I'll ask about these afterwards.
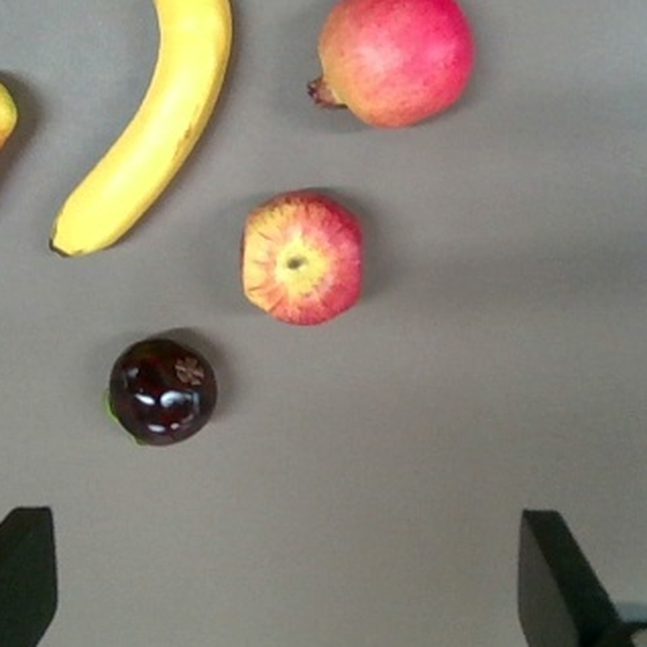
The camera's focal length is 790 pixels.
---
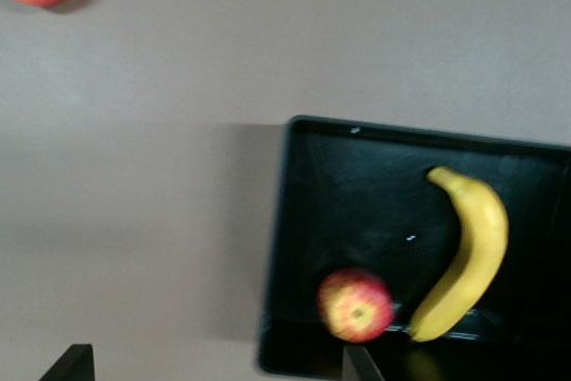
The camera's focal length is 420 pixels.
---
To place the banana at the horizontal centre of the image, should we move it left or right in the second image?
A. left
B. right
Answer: A. left
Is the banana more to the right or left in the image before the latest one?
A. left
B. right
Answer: A. left
